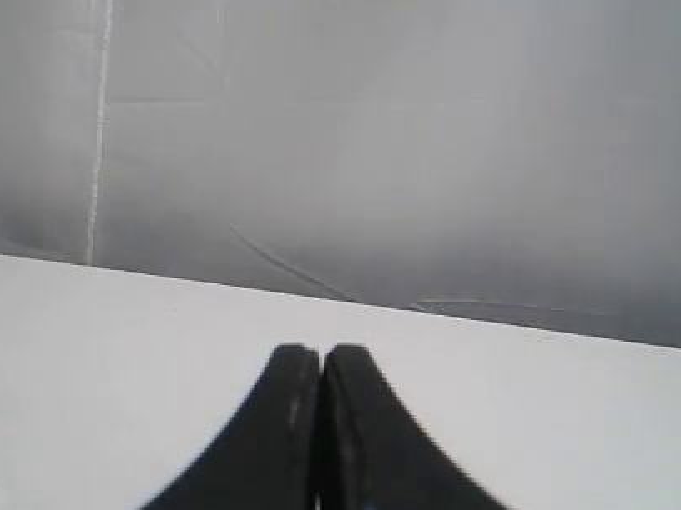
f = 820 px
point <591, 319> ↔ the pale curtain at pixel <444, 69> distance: 11.5 inches
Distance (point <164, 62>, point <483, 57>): 12.2 inches
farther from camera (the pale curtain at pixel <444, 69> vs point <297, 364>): the pale curtain at pixel <444, 69>
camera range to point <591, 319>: 33.1 inches
